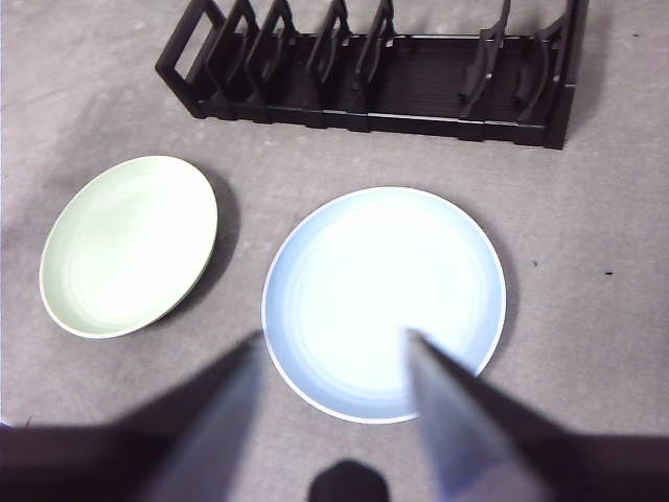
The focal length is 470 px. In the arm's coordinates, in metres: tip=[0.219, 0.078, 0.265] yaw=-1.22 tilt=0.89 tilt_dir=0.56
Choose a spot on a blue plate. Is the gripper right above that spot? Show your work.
Blue plate: at (384, 301)
Going straight down, the gripper lands at: (422, 443)
Offset right in the image ≈ -0.024 m
Offset up in the image ≈ 0.112 m
Image right, in the arm's axes = (cos(yaw), sin(yaw)) = (cos(-1.22), sin(-1.22)) = (0.344, -0.939)
Image up, in the arm's axes = (-sin(yaw), cos(yaw)) = (0.939, 0.344)
Move = offset right × image right + offset up × image up = -0.024 × (0.344, -0.939) + 0.112 × (0.939, 0.344) = (0.097, 0.061) m
Goal = tip + move = (0.219, 0.078) + (0.097, 0.061) = (0.316, 0.139) m
Length of the move = √(0.097² + 0.061²) = 0.115 m
Lined up (within 0.02 m)? 0.115 ≥ 0.02, so no
